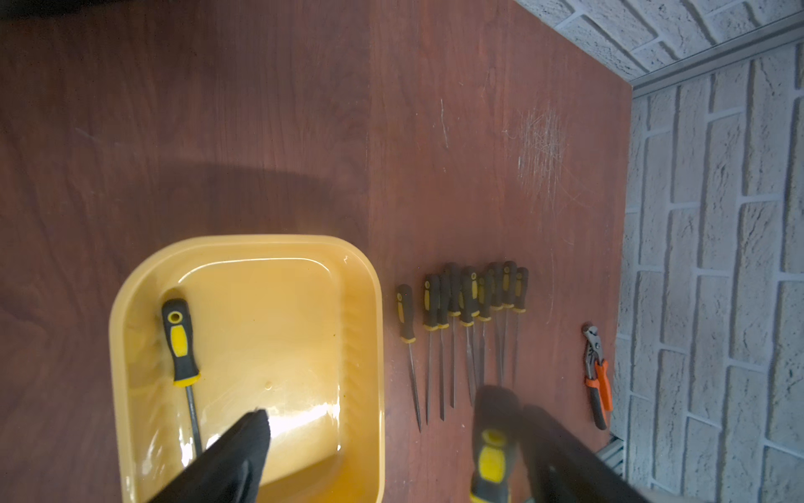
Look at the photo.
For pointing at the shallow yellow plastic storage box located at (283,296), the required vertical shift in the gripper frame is down.
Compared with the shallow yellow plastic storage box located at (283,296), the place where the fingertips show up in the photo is lower.
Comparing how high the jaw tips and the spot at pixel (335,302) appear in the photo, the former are lower.
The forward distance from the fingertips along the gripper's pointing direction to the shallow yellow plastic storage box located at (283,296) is 6 inches.
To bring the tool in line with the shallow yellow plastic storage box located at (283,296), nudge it left.
